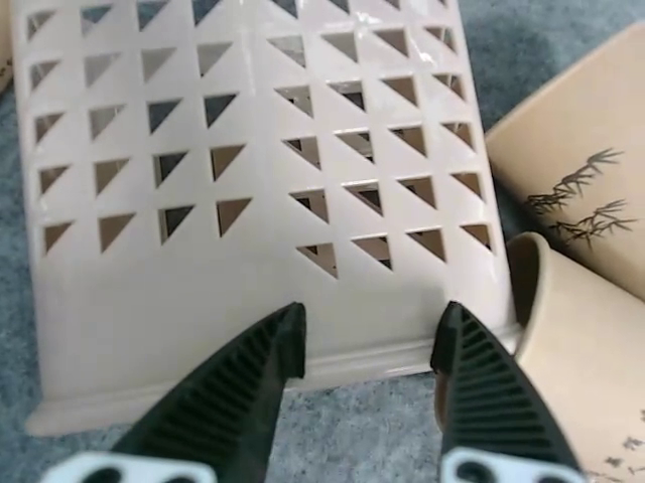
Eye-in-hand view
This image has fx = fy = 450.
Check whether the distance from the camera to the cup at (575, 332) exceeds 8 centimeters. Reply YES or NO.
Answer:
YES
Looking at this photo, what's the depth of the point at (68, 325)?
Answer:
Around 13.6 centimeters
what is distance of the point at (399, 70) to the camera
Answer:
Around 15.0 centimeters
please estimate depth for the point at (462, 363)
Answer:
Around 10.4 centimeters
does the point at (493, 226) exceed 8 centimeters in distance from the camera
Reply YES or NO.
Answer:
YES
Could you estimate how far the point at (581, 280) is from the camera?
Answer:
Around 15.3 centimeters
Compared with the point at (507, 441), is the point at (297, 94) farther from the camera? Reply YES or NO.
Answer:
YES
